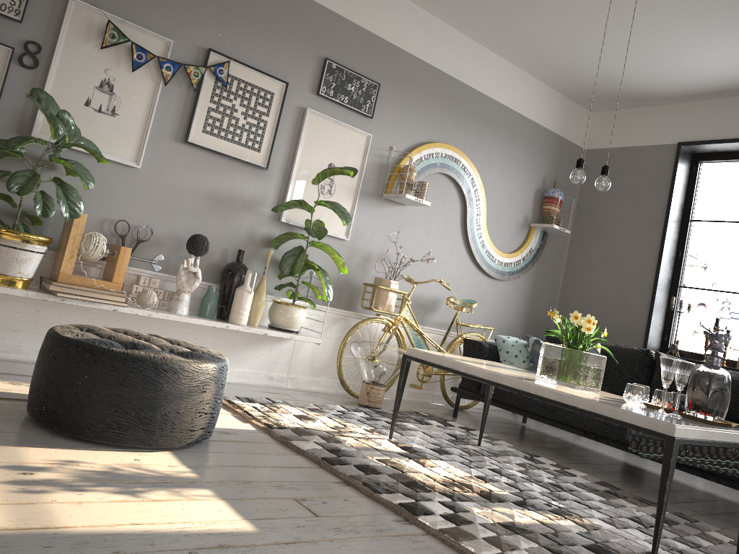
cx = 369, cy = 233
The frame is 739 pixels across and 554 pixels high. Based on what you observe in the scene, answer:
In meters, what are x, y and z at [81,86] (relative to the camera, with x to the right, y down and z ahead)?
(-1.58, -0.81, 3.49)

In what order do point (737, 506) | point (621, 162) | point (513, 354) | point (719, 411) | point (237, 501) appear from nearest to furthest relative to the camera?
point (237, 501)
point (719, 411)
point (737, 506)
point (513, 354)
point (621, 162)

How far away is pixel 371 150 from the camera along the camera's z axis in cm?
474

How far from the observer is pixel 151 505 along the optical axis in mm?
1821

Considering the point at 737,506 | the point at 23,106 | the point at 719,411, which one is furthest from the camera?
the point at 737,506

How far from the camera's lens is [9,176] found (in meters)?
3.08

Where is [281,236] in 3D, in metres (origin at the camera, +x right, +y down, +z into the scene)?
(-0.58, 0.02, 4.21)

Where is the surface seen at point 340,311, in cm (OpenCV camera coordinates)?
(-21, 57, 462)

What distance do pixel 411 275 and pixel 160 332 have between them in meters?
2.01

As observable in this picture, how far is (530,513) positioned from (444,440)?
45.8 inches

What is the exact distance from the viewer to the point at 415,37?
4949 mm

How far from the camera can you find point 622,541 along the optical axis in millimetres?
2404

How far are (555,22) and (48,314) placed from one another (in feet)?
12.9

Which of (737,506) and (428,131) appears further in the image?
(428,131)

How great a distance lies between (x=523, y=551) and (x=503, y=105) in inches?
165

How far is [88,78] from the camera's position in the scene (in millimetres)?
3515

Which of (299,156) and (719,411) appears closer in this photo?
(719,411)

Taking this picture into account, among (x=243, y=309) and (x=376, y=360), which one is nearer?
(x=243, y=309)

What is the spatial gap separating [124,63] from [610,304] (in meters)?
4.45

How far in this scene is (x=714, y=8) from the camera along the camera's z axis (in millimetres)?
4101

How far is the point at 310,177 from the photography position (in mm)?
4410

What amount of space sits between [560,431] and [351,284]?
2162mm

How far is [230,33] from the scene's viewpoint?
159 inches
